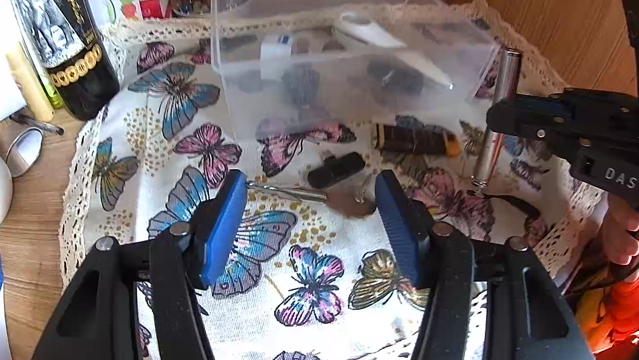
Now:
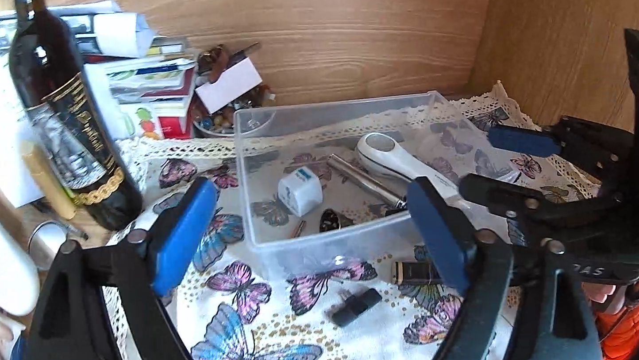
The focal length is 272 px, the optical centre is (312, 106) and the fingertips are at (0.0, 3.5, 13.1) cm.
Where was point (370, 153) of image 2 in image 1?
[346, 28]
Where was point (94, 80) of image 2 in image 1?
out of view
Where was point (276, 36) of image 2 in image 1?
out of view
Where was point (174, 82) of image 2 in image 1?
out of view
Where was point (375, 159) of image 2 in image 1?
[352, 34]
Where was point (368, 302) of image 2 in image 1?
[348, 166]
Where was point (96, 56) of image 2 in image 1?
out of view
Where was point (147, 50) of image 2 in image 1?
out of view
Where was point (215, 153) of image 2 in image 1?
[193, 34]
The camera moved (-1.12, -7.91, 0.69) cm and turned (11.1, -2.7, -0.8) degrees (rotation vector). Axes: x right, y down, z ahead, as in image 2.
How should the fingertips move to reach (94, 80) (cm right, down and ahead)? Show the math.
Same point in image 1: out of view, so can't triangulate
Depth ≈ 18.0 cm
Right of the camera ≈ -19.1 cm
Down from the camera ≈ -2.3 cm
Offset = (right, down, depth) - fingertips = (-19.1, -2.3, 18.0) - (0.0, 3.5, 13.1) = (-19.1, -5.8, 4.9) cm
If I closed now, would that point be between the fingertips? no
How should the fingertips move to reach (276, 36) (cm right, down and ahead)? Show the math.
Same point in image 1: out of view, so can't triangulate
Depth ≈ 35.7 cm
Right of the camera ≈ -4.9 cm
Down from the camera ≈ -9.5 cm
Offset = (right, down, depth) - fingertips = (-4.9, -9.5, 35.7) - (0.0, 3.5, 13.1) = (-4.9, -13.0, 22.6) cm
If I closed now, would that point be between the fingertips? no
